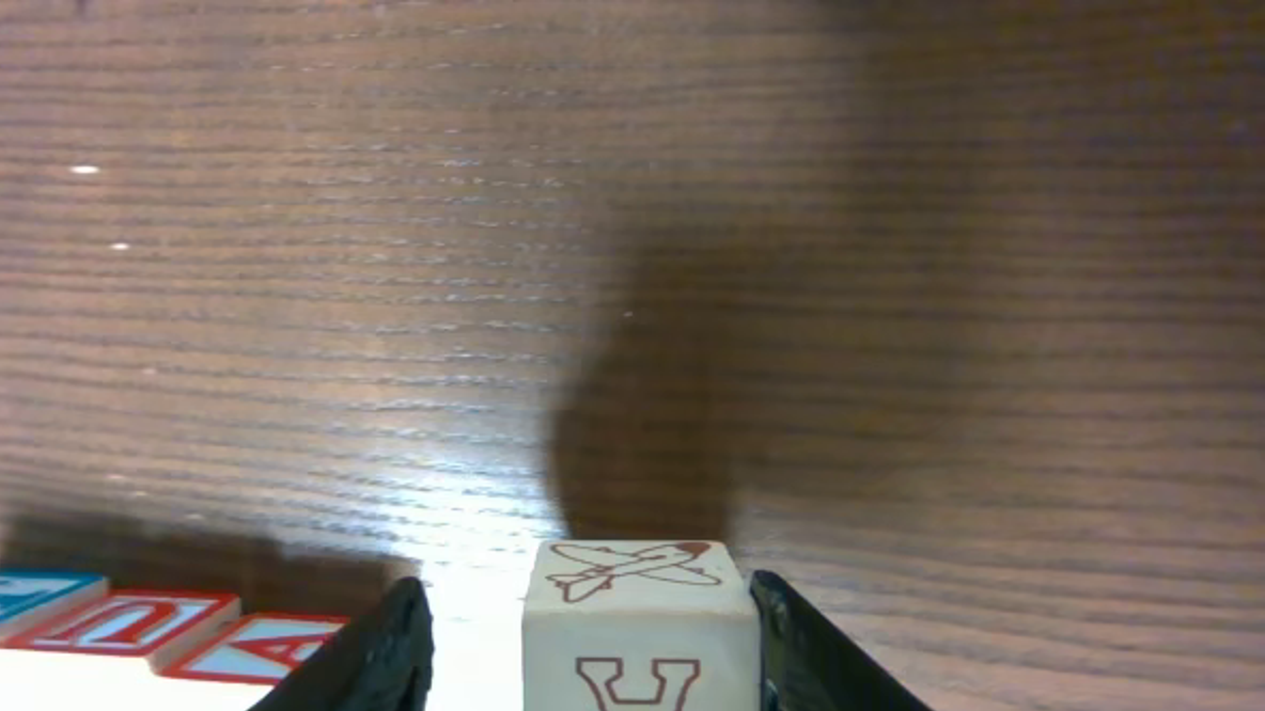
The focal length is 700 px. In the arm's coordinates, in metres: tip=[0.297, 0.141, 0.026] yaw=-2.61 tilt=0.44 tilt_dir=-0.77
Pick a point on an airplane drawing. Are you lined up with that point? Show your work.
Airplane drawing: at (659, 562)
Where the gripper would land: (573, 635)
Offset right in the picture ≈ 0.011 m
Offset up in the picture ≈ 0.007 m
Picture right, in the arm's axes = (cos(yaw), sin(yaw)) = (cos(-2.61), sin(-2.61)) = (-0.862, -0.507)
Picture up, in the arm's axes = (-sin(yaw), cos(yaw)) = (0.507, -0.862)
Move = offset right × picture right + offset up × picture up = 0.011 × (-0.862, -0.507) + 0.007 × (0.507, -0.862) = (-0.006, -0.012) m
Target = tip + move = (0.297, 0.141) + (-0.006, -0.012) = (0.291, 0.129) m
Distance to move = √((-0.006)² + (-0.012)²) = 0.013 m
Lined up (within 0.02 m)? 0.013 < 0.02, so yes
